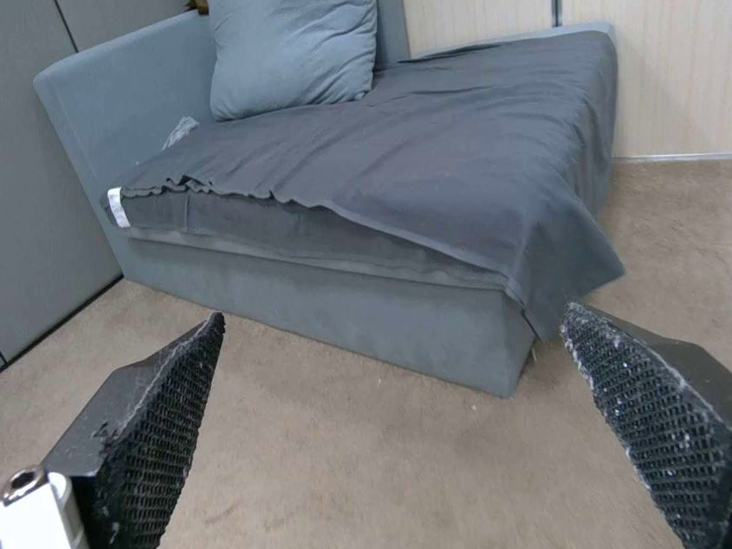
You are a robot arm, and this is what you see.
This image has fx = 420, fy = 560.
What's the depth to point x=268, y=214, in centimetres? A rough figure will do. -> 81 centimetres
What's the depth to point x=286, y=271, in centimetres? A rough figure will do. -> 92 centimetres
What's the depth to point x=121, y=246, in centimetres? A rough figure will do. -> 138 centimetres
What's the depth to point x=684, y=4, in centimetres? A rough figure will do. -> 98 centimetres
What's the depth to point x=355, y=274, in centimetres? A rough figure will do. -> 79 centimetres
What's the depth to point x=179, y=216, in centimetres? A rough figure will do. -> 101 centimetres
